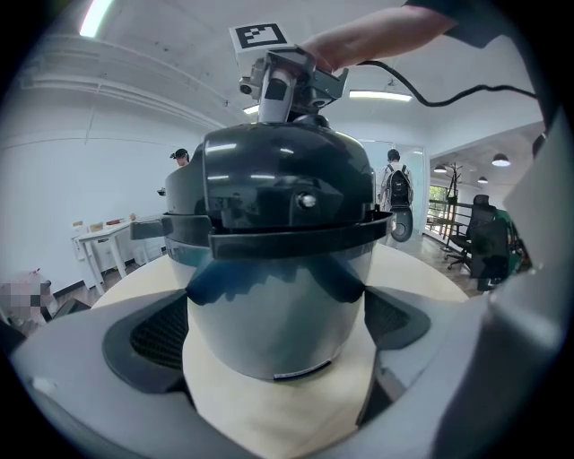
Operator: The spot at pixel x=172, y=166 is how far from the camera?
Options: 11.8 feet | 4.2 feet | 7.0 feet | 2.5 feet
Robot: 7.0 feet
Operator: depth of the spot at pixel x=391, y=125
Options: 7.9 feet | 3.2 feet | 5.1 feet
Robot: 7.9 feet
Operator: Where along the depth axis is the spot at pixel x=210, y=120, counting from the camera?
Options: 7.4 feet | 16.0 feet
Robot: 7.4 feet
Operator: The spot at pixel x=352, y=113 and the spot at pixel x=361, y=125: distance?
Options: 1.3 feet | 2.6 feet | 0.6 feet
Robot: 1.3 feet
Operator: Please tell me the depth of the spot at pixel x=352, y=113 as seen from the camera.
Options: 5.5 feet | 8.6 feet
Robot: 8.6 feet
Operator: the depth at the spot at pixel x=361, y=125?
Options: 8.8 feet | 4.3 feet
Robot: 8.8 feet
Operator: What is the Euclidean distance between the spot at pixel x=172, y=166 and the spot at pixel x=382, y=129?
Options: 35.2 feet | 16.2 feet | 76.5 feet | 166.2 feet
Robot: 16.2 feet
